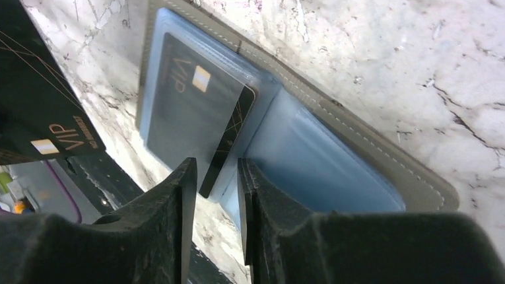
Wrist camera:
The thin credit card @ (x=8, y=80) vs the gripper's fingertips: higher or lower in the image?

higher

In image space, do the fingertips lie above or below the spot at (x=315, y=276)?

above

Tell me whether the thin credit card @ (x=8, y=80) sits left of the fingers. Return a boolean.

true

